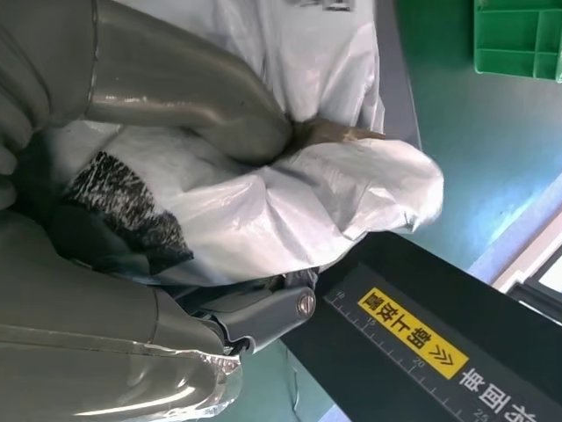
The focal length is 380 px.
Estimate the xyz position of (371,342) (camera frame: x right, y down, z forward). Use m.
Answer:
(0.069, 0.100, 0.288)

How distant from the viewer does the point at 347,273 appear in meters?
0.340

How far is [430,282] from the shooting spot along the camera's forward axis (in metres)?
0.302

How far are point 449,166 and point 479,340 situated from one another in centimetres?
38.5

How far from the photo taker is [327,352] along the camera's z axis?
0.975 ft

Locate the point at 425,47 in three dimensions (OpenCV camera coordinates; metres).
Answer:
(0.174, -0.196, 0.456)

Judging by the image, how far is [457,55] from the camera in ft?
1.626

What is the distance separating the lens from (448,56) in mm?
486

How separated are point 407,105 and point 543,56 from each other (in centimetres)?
17.4

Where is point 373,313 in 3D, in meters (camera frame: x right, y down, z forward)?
(0.075, 0.083, 0.304)

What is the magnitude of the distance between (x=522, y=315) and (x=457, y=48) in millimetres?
370

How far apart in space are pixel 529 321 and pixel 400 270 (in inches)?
3.82

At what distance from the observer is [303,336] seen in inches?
12.40

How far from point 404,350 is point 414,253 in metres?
0.088

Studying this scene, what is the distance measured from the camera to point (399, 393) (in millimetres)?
255

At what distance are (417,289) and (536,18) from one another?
356 mm

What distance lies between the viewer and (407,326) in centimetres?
28.5

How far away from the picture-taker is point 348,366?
283 millimetres
